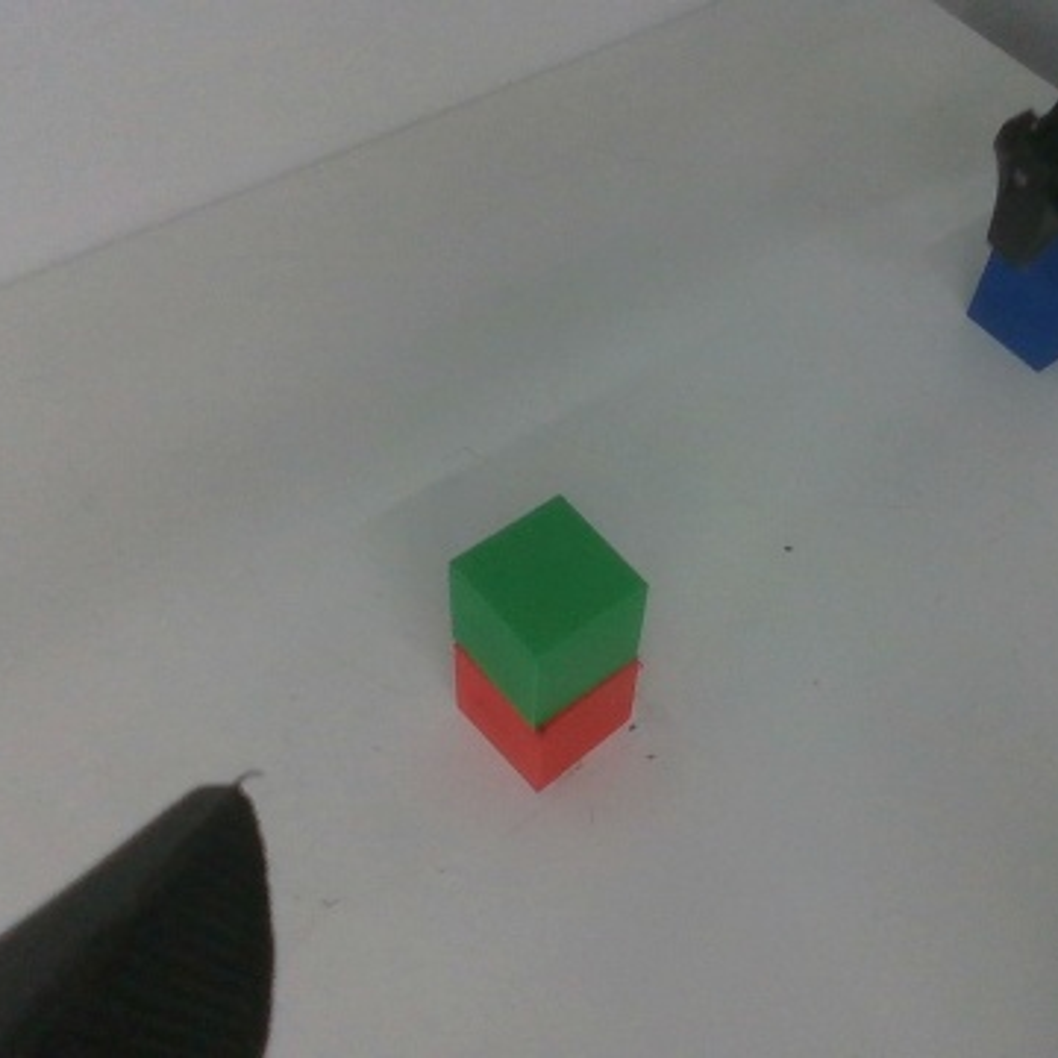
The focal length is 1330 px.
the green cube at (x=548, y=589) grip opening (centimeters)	6.5
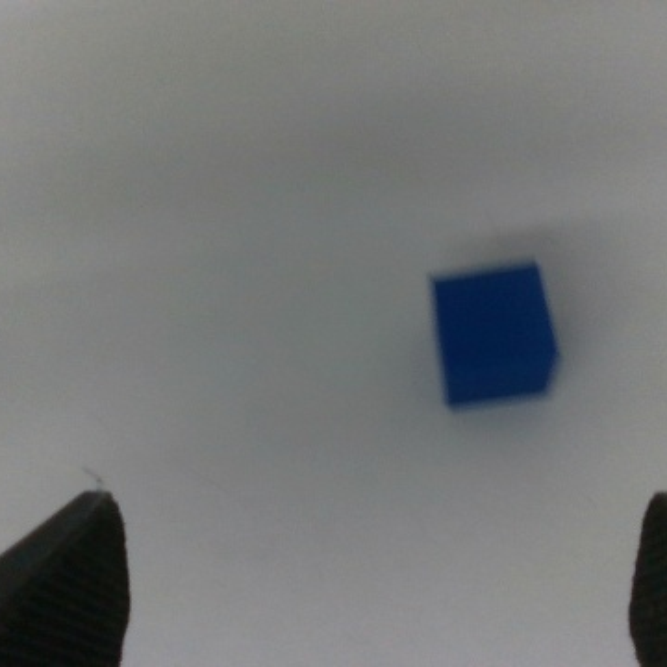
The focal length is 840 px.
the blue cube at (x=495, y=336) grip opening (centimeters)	4.7
